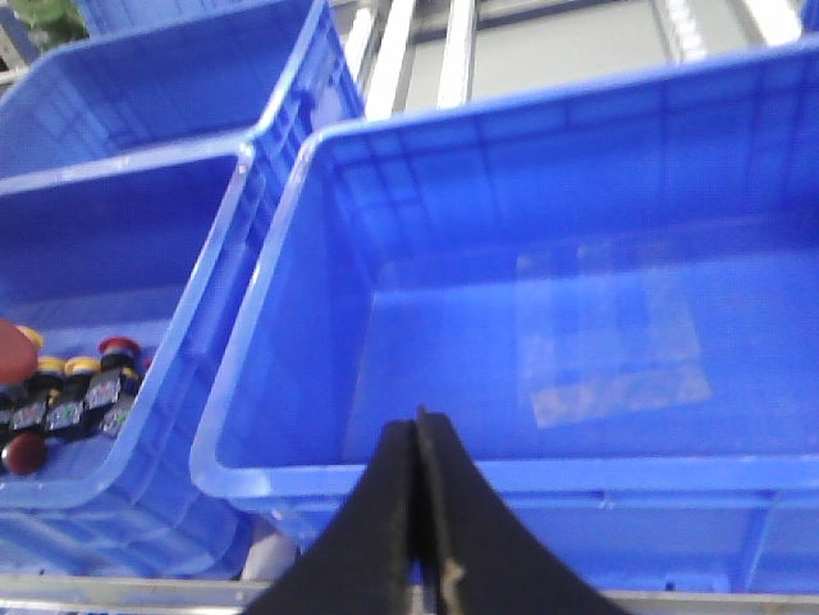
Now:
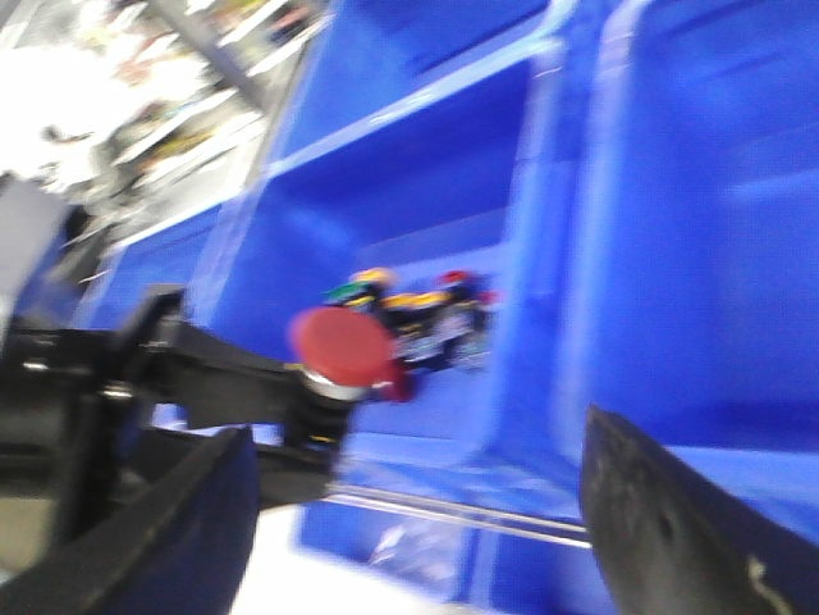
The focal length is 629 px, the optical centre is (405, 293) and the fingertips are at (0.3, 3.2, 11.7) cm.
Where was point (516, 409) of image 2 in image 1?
[151, 454]
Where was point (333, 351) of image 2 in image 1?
out of view
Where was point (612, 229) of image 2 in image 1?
[270, 301]
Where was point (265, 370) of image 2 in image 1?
out of view
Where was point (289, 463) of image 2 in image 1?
out of view
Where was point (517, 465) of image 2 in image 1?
[146, 510]
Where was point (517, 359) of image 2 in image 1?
[160, 406]
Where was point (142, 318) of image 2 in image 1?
out of view
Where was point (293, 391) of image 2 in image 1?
out of view
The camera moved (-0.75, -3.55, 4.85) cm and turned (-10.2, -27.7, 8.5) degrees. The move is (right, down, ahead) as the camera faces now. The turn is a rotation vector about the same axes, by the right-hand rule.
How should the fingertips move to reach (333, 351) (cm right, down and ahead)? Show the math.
Same point in image 1: out of view, so can't triangulate
Depth by eye ≈ 22.2 cm
Right of the camera = (x - centre x) * depth / focal length = (333 - 405) * 22.2 / 629 = -2.5 cm
Down from the camera = (y - centre y) * depth / focal length = (351 - 293) * 22.2 / 629 = 2.0 cm
From the fingertips = (right, down, depth) - fingertips = (-2.5, 2.0, 22.2) - (0.3, 3.2, 11.7) = (-2.8, -1.2, 10.5) cm
Would the fingertips close on that exact spot? no
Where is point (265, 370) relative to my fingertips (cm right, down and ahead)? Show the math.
Same point in image 1: out of view, so can't triangulate
Depth by eye ≈ 26.8 cm
Right of the camera = (x - centre x) * depth / focal length = (265 - 405) * 26.8 / 629 = -6.0 cm
Down from the camera = (y - centre y) * depth / focal length = (370 - 293) * 26.8 / 629 = 3.3 cm
From the fingertips = (right, down, depth) - fingertips = (-6.0, 3.3, 26.8) - (0.3, 3.2, 11.7) = (-6.3, 0.1, 15.1) cm
Would the fingertips close on that exact spot? no
